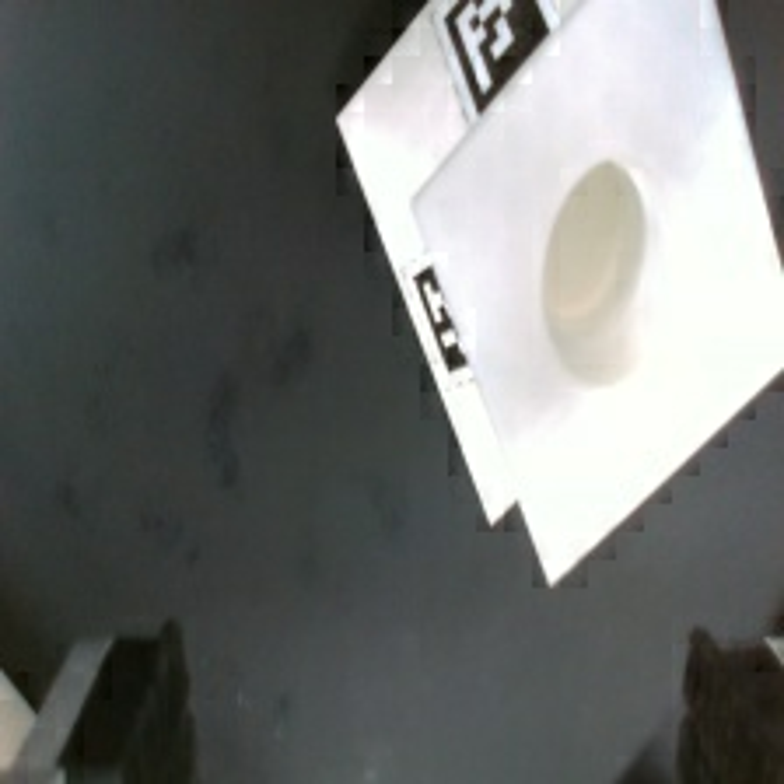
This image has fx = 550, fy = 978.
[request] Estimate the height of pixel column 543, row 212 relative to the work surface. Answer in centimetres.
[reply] Around 6.5 centimeters.
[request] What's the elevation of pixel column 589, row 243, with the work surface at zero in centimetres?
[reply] Around 4.5 centimeters.
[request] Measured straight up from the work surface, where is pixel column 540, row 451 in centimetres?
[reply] Around 6.5 centimeters.
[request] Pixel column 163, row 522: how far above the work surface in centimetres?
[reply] Around 0.0 centimeters.
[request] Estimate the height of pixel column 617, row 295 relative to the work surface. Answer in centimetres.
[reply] Around 4.9 centimeters.
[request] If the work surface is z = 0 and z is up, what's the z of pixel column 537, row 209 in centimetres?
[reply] Around 6.5 centimeters.
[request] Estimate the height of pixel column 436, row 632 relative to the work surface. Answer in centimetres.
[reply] Around 0.0 centimeters.
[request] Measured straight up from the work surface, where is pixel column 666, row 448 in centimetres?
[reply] Around 6.6 centimeters.
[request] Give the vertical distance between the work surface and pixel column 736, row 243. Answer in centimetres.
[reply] Around 6.5 centimeters.
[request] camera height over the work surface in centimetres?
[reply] Around 16.9 centimeters.
